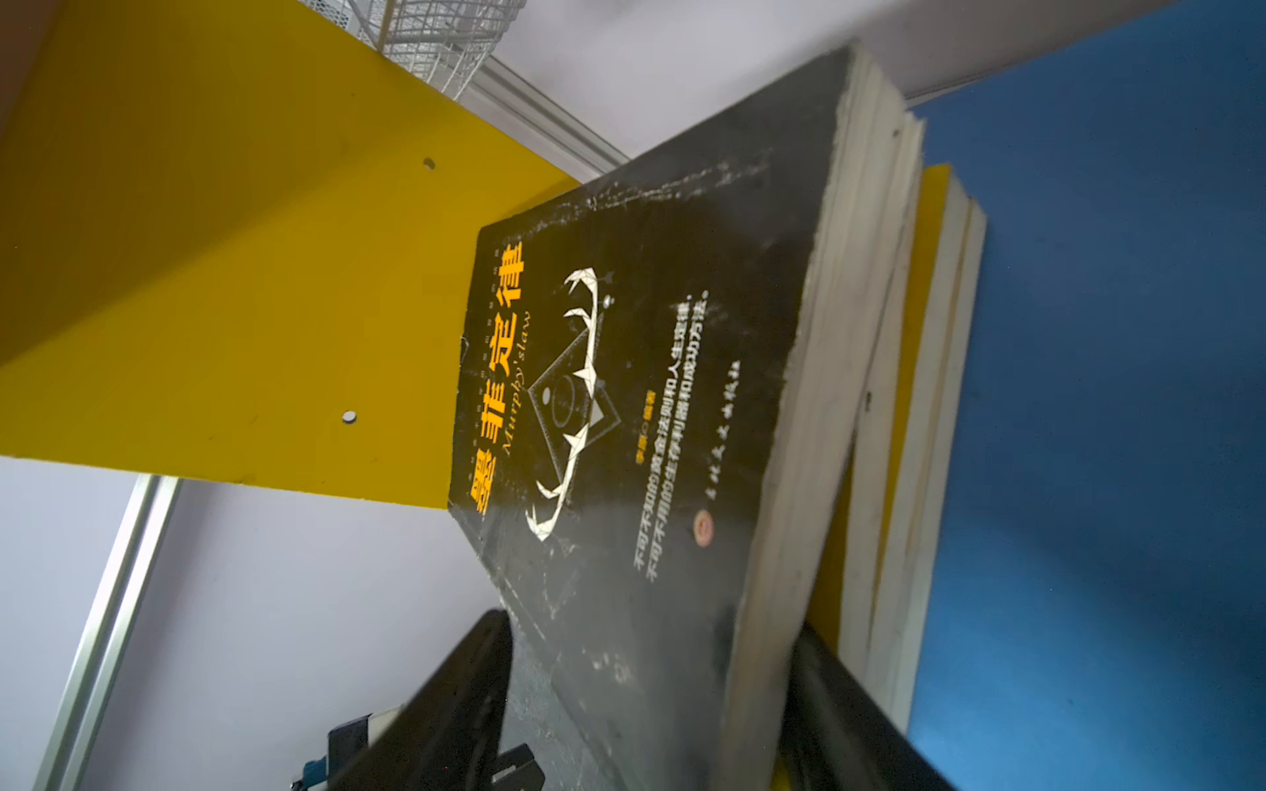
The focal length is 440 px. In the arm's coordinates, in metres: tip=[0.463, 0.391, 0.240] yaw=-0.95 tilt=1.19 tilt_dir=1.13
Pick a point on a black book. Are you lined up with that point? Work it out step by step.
Black book: pixel (674, 308)
Spot straight below the gripper: (647, 633)
Error right in the image ≈ 0.020 m
Error up in the image ≈ 0.066 m
Image right, in the arm's axes = (cos(yaw), sin(yaw)) = (cos(-0.95), sin(-0.95)) = (0.582, -0.813)
Image up, in the arm's axes = (-sin(yaw), cos(yaw)) = (0.813, 0.582)
Move = error right × image right + error up × image up = 0.020 × (0.582, -0.813) + 0.066 × (0.813, 0.582) = (0.065, 0.022) m
Target = tip + move = (0.463, 0.391) + (0.065, 0.022) = (0.528, 0.413) m
Length of the move = √(0.065² + 0.022²) = 0.069 m
Lined up (within 0.02 m)? 0.069 ≥ 0.02, so no
